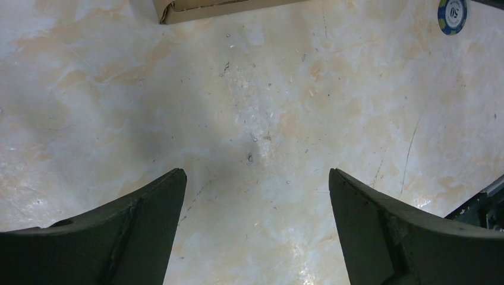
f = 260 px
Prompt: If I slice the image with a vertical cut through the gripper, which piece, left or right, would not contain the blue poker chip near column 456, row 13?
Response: left

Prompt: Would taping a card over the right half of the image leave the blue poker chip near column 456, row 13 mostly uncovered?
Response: no

